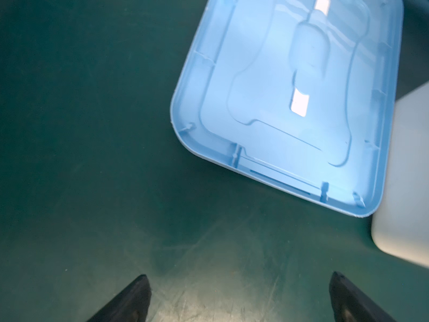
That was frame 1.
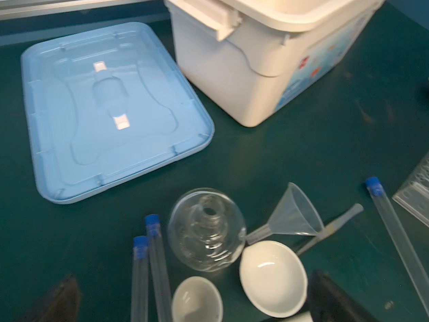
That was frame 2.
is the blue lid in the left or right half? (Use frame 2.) left
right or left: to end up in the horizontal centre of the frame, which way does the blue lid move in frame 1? left
